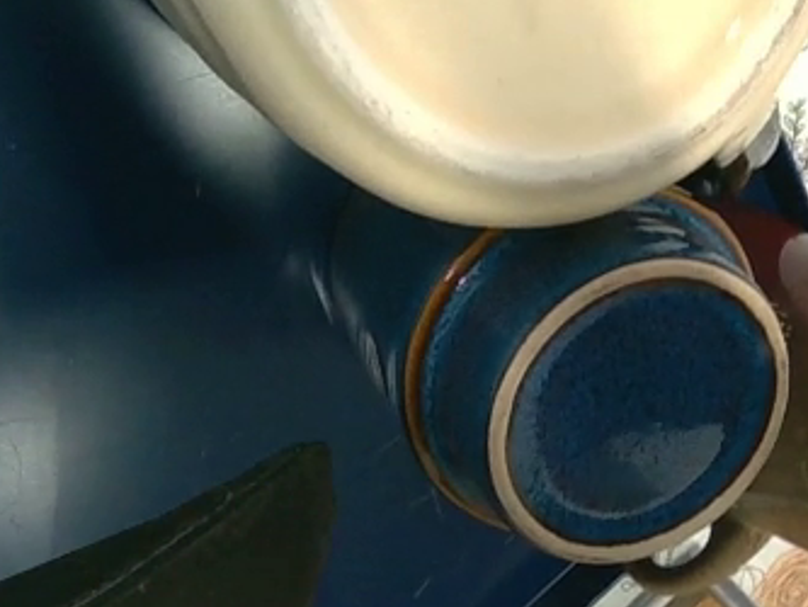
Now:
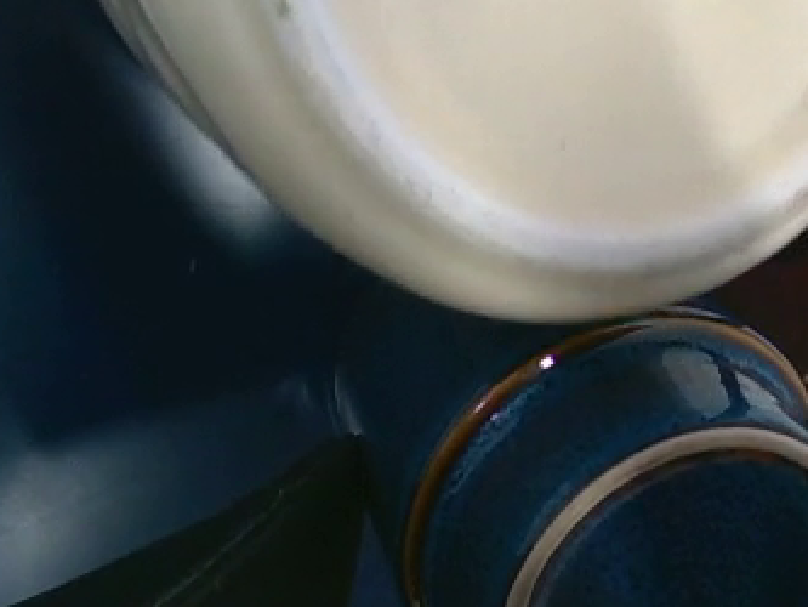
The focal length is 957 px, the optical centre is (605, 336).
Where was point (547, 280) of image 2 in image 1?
[486, 189]
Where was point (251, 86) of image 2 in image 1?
[252, 23]
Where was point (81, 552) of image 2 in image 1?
[97, 440]
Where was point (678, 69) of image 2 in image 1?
[593, 22]
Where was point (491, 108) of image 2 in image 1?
[439, 47]
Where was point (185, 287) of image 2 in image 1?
[193, 210]
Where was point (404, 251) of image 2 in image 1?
[369, 159]
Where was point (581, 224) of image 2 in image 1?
[512, 144]
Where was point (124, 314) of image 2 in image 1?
[139, 231]
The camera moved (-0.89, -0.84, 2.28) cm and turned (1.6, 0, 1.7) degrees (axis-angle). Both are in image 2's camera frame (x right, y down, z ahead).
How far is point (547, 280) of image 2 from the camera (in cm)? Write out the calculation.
Same point in image 1: (486, 189)
Lens distortion: small
Corrected for the turn = (486, 189) rotated by (-1.6, 0, -1.7) degrees = (483, 220)
Parallax in x = 483 − 547 = -64 px
Pixels from centre = 483 − 605 = -122 px
Depth = (focal length × move right − pixels from centre × move ahead) / parallax = (957 × (-0.89) − (-122) × 2.28) / (-64) = (-851.73 − (-278.16)) / (-64) = -573.57 / (-64) = 9.0 cm
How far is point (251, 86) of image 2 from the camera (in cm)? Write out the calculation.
Same point in image 1: (252, 23)
Lens distortion: small
Corrected for the turn = (252, 23) rotated by (-1.6, 0, -1.7) degrees = (246, 63)
Parallax in y = 63 − 86 = -23 px
Pixels from centre = 63 − 336 = -273 px
Depth = (focal length × move down − pixels from centre × move ahead) / parallax = (957 × (-0.84) − (-273) × 2.28) / (-23) = (-803.88 − (-622.44)) / (-23) = -181.44 / (-23) = 7.9 cm
